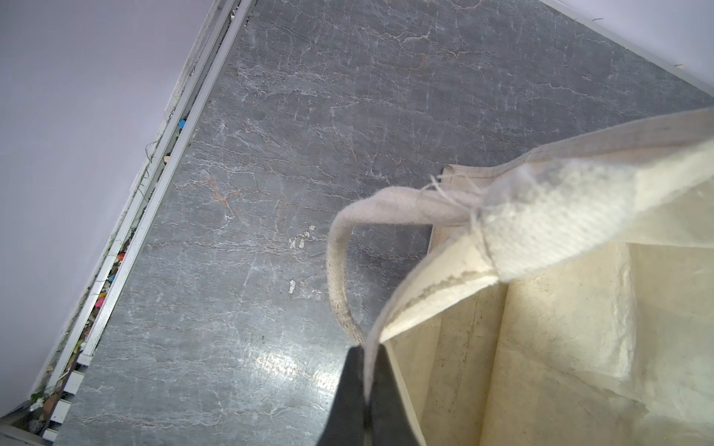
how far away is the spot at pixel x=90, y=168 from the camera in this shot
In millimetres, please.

Approx. 269 millimetres

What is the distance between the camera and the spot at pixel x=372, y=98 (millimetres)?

Approx. 322 millimetres

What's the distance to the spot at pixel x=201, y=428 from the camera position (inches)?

Approx. 10.7 inches

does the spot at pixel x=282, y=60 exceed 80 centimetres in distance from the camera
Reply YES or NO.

NO

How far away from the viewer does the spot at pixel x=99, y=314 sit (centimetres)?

Approx. 27.2 centimetres

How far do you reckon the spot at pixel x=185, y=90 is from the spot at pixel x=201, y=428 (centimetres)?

Approx. 37.4 centimetres

